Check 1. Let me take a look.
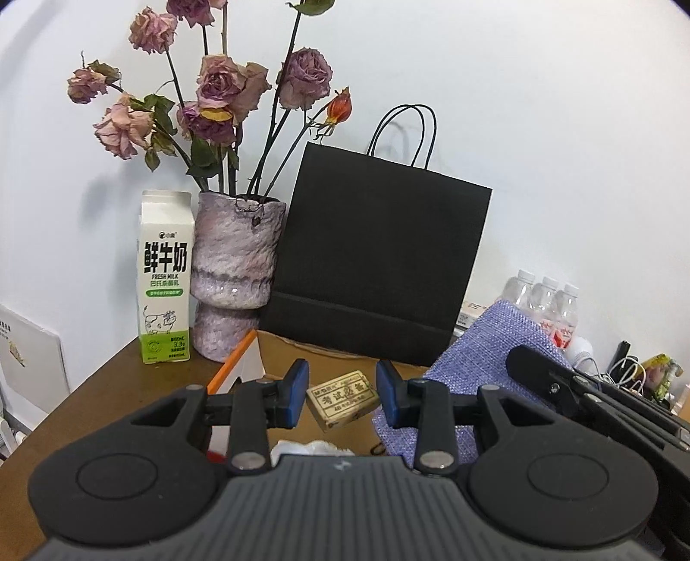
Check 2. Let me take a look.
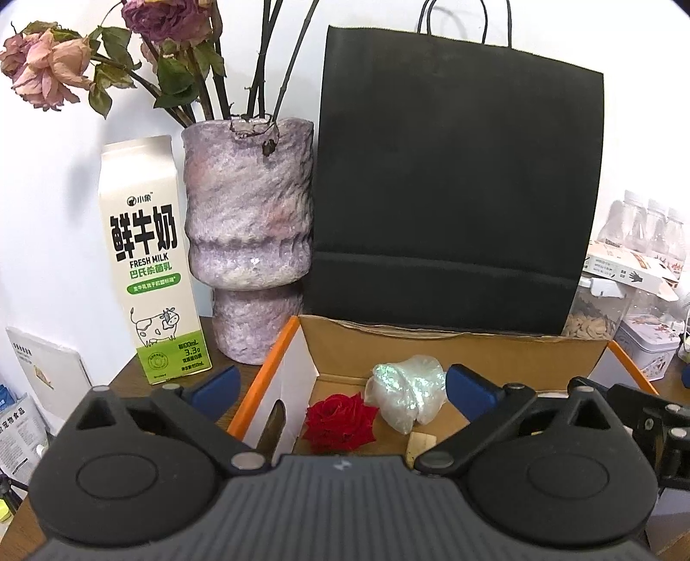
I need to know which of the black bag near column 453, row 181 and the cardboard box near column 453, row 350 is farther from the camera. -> cardboard box
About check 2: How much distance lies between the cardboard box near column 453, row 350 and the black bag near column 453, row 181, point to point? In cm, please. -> 14.7
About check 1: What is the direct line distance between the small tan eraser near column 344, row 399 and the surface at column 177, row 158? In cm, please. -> 52.6
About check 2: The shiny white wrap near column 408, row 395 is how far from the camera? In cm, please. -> 23.1
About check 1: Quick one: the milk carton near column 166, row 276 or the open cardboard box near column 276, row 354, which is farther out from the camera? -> open cardboard box
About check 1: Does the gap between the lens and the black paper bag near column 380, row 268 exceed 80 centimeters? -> No.
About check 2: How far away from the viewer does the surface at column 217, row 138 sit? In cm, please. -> 22.1
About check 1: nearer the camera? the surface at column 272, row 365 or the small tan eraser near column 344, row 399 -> small tan eraser near column 344, row 399
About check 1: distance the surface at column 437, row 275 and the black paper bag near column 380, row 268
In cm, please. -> 7.6
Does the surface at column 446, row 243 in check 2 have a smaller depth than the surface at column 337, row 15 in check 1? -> Yes.
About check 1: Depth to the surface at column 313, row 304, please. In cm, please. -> 42.7
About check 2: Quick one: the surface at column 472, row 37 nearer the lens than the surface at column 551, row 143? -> No.
